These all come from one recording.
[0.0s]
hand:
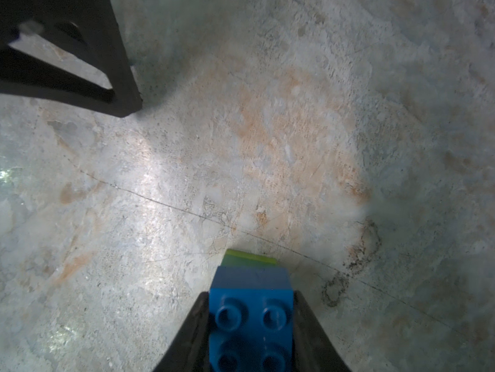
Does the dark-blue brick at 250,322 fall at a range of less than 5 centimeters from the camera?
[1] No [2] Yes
1
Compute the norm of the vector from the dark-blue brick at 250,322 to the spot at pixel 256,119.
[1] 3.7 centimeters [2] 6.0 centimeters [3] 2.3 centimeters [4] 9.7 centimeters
4
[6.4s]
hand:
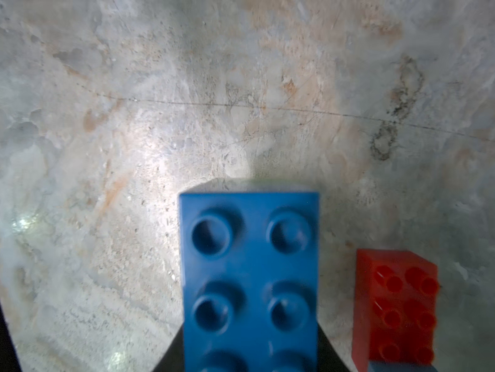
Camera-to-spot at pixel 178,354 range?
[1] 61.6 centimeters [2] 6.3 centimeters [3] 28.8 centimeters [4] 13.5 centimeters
2
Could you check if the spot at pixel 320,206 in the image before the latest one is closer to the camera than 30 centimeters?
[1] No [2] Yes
2
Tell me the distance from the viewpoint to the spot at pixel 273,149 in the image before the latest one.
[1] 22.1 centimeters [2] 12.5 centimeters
2
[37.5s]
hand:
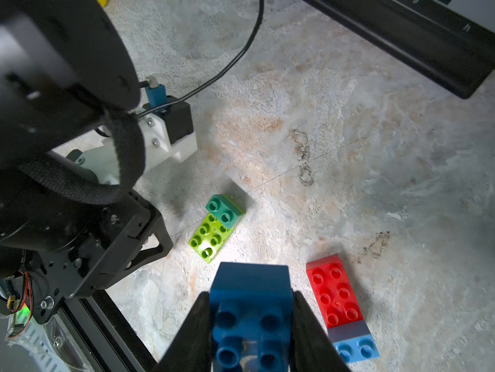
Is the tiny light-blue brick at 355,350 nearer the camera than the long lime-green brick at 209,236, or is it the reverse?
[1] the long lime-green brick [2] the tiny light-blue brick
2
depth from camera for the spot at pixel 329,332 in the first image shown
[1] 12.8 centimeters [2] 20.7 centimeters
1
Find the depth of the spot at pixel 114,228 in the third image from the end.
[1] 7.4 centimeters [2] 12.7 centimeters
2
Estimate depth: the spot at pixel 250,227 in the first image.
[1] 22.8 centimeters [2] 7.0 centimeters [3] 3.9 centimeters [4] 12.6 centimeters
4
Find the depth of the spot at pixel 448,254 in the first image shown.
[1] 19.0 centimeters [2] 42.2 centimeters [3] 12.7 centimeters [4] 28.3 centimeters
3
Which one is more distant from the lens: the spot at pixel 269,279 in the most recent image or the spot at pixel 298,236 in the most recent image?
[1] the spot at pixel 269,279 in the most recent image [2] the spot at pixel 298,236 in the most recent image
2
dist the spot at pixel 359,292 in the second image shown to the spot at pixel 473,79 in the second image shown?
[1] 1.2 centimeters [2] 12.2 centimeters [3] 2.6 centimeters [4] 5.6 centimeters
2
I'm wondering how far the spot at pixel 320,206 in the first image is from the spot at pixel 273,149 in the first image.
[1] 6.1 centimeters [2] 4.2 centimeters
2
